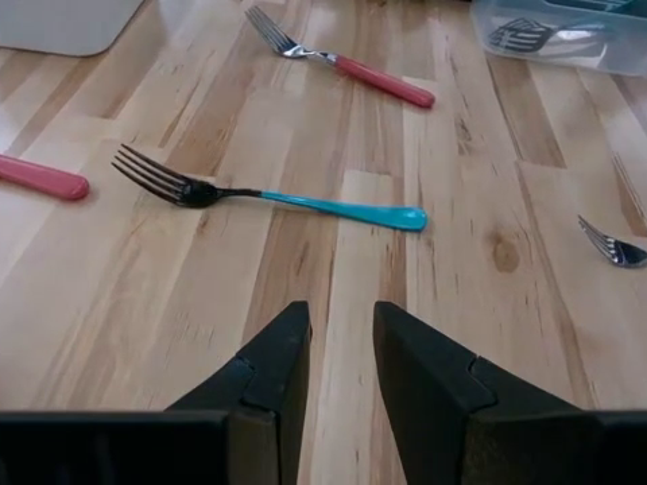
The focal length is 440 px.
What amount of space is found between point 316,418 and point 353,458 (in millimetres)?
24

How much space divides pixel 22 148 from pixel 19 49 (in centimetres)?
14.1

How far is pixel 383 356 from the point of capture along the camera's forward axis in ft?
0.306

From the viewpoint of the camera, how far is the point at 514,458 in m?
0.049

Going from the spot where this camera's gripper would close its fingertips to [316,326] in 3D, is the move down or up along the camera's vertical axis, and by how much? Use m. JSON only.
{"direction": "down", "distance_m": 0.025}

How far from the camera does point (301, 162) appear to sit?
1.043ft

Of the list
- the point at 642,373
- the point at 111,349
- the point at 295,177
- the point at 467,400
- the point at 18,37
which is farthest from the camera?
the point at 18,37

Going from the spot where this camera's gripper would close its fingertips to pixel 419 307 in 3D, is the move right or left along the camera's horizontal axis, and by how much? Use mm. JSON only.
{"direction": "right", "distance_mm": 49}

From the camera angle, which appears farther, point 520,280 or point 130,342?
point 520,280

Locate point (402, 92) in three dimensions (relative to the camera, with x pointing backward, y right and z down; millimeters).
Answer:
(-382, 68, -130)

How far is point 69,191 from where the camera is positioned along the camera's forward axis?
0.868ft

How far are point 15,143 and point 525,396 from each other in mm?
348

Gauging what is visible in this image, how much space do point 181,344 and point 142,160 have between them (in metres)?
0.139

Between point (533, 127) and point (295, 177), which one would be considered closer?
point (295, 177)

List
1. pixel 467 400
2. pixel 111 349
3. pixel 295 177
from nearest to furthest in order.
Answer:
pixel 467 400 → pixel 111 349 → pixel 295 177

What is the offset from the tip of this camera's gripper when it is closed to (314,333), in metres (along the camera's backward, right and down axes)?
(-0.122, -0.011, 0.028)

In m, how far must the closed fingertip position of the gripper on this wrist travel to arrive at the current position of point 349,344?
0.125

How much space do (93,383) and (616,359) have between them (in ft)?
0.898

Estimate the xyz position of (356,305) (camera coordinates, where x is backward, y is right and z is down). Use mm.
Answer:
(-246, 18, 35)

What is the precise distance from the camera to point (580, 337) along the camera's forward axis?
0.251 m

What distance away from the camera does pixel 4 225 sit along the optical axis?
24.9 centimetres

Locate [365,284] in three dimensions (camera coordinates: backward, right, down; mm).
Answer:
(-256, 24, 25)

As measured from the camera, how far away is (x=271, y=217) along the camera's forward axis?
279 mm

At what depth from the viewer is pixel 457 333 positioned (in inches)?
9.54

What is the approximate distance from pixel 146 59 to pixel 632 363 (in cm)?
42.2

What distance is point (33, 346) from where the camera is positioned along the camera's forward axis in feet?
0.676

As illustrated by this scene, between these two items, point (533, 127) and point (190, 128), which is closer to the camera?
point (190, 128)
